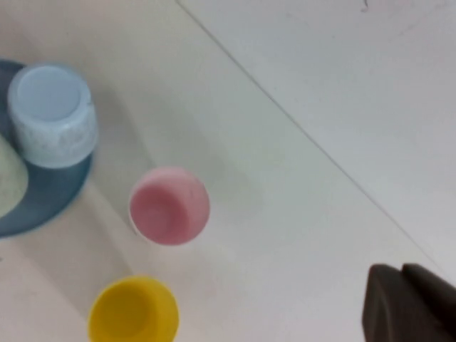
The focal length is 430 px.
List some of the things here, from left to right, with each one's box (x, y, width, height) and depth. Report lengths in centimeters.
blue plate: [0, 59, 93, 179], 44.4 cm
light blue cup: [8, 63, 90, 106], 32.4 cm
yellow cup: [88, 276, 91, 66], 43.6 cm
pink cup: [129, 167, 81, 78], 45.0 cm

